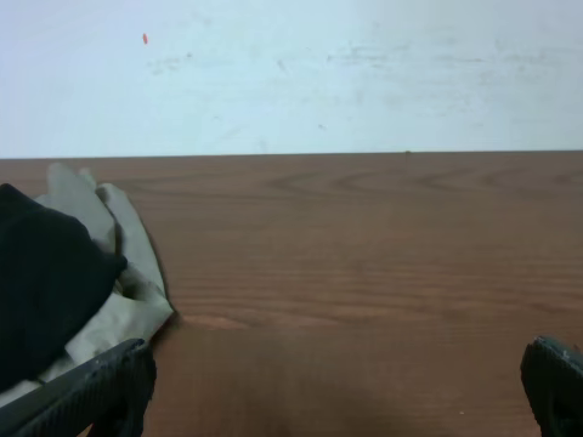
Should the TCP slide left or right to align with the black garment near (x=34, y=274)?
I'd say left.
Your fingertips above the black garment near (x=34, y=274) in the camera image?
No.
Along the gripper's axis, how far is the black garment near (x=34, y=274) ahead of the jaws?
Looks like 13.7 cm.
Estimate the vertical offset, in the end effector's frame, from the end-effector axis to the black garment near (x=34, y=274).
It's 7.0 cm down.
